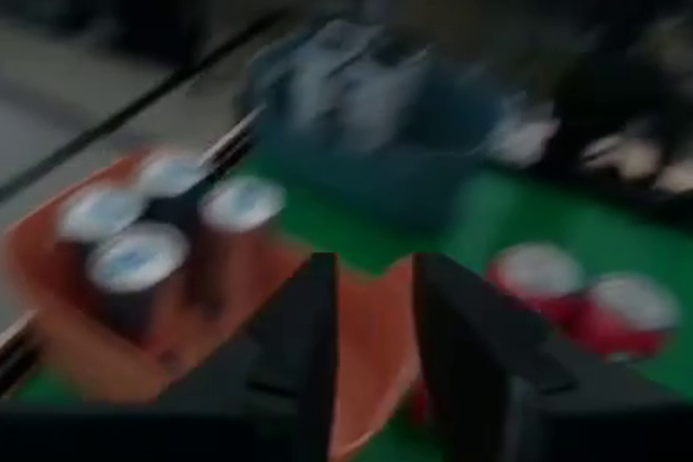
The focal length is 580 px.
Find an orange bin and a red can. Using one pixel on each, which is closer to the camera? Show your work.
Orange bin: at (122, 371), depth ≈ 33.3 cm
Red can: at (536, 271), depth ≈ 42.9 cm
Comparison: 33.3 < 42.9
Closer: orange bin
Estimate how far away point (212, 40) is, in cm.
298.0
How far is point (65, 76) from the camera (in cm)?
255.9
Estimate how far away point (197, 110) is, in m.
2.500
